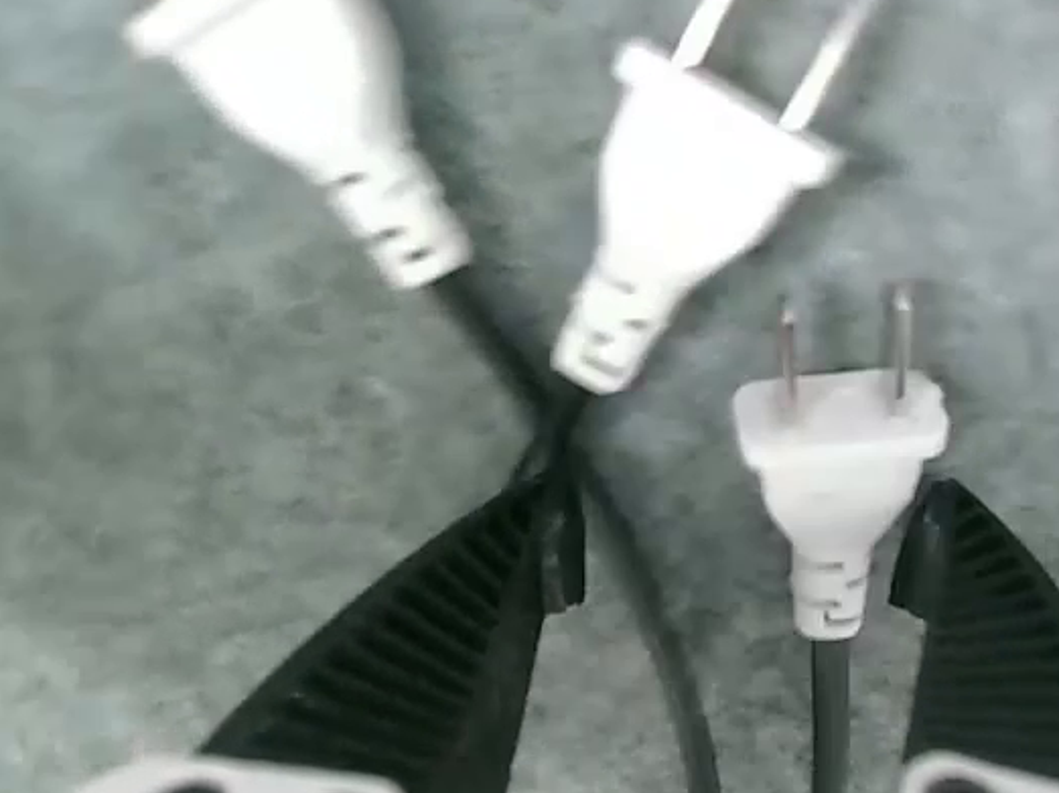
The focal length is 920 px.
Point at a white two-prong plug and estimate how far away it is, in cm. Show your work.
Pixel: (836, 445)
Edges: (764, 491), (946, 433)
Size in the image = √((946 − 764)² + (491 − 433)²) = 191 px
Real size ≈ 2.7 cm
Depth = focal length × real size / size in the image = 920 × 2.7 / 191 = 13.0 cm
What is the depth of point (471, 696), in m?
0.10
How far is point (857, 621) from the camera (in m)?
0.15
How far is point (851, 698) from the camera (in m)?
0.17
